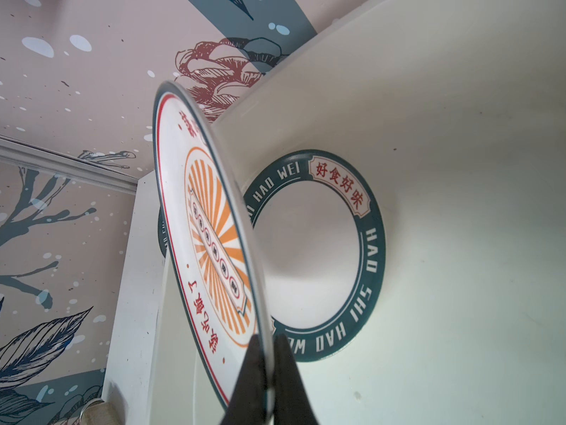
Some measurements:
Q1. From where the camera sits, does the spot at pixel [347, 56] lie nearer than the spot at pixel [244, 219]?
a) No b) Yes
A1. a

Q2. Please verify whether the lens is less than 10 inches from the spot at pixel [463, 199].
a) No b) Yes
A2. b

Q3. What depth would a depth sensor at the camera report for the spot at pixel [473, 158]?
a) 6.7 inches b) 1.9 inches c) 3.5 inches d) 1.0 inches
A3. a

